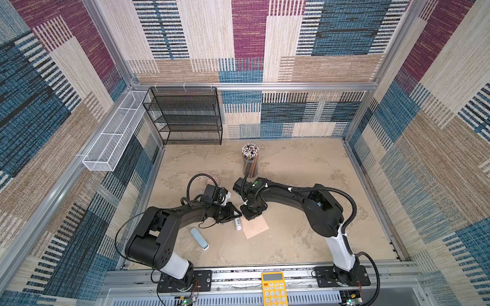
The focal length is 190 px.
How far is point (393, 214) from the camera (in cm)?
88.5
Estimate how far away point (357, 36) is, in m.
0.809
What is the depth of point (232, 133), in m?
1.227
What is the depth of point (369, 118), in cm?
104.3
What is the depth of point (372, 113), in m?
1.014
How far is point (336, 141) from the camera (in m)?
1.224
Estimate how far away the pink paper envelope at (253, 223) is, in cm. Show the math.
Real size: about 10.4 cm
Edges: (243, 228), (263, 218)
Size in pixels = sqrt((263 - 243)^2 + (228 - 218)^2) = 22 px
Depth = focal length * real size / size in pixels = 190 * 10.4 / 22 = 89.8 cm
